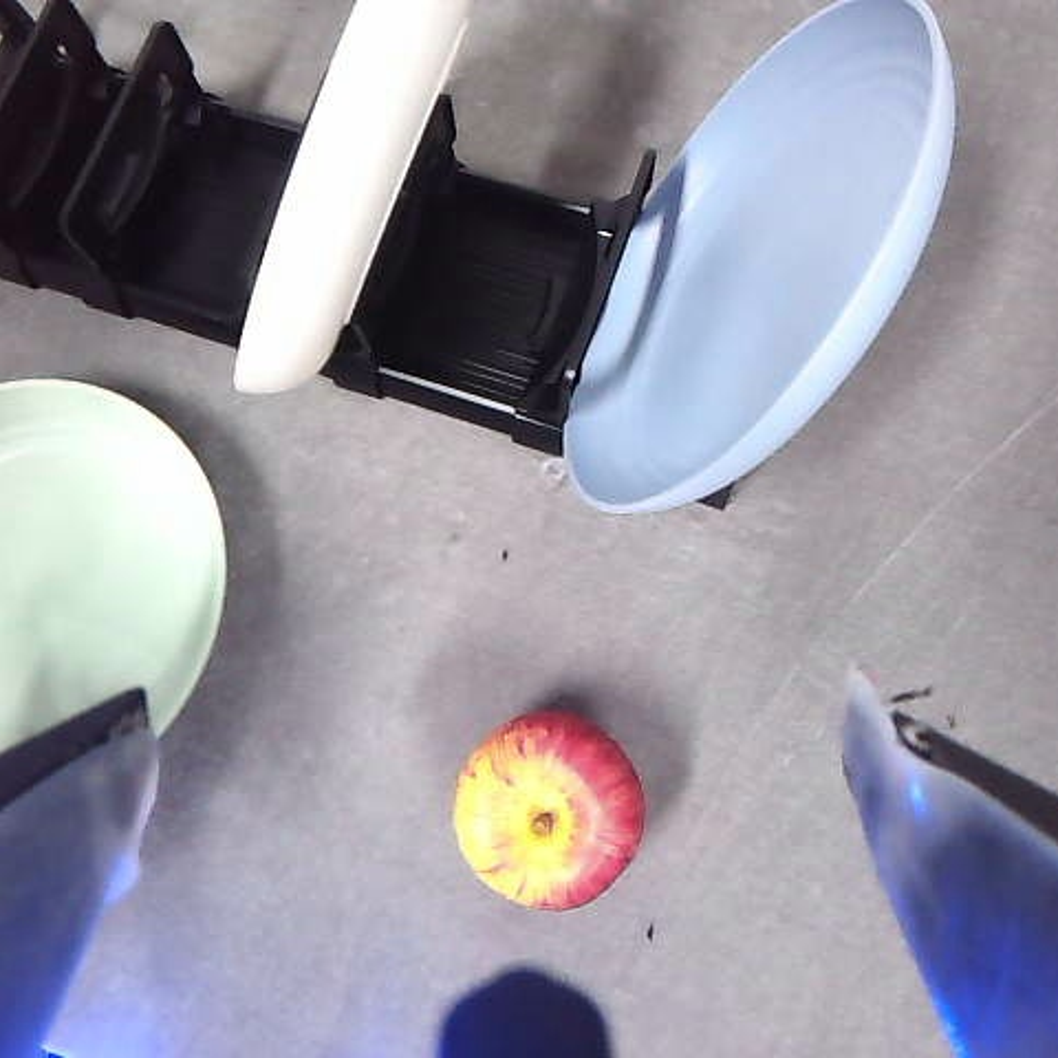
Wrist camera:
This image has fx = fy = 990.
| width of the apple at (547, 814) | 68mm |
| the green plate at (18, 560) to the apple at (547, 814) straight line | 272mm |
